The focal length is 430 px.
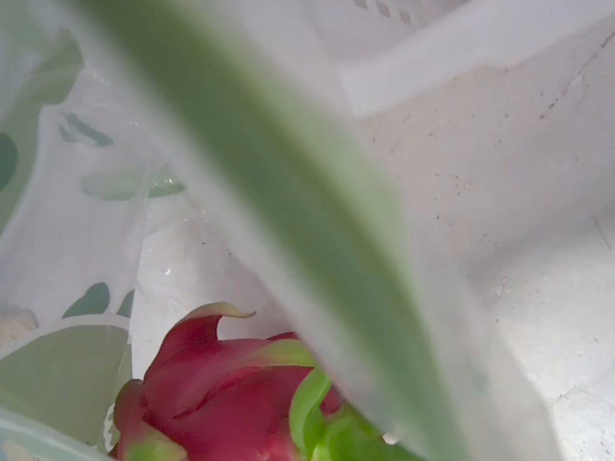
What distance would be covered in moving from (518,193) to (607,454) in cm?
11.5

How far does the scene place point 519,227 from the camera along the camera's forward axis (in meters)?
0.189

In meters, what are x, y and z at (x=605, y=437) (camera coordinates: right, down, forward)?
(0.130, 0.084, 0.169)

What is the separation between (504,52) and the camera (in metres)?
0.096

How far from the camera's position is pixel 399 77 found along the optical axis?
0.359ft

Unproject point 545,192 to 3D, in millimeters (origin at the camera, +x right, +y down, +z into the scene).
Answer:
(106, -16, 182)

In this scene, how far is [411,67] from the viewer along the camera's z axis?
107 millimetres

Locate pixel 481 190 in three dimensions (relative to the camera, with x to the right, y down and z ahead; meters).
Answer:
(0.084, -0.018, 0.199)

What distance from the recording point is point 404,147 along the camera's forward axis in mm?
221

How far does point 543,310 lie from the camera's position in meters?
0.183

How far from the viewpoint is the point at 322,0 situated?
150 millimetres

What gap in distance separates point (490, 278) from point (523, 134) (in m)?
0.063

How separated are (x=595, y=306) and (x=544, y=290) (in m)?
0.021

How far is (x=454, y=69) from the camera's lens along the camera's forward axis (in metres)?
0.102

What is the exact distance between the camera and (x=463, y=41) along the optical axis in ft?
0.327

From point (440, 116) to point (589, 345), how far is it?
120 millimetres

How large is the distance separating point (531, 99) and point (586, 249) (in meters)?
0.066
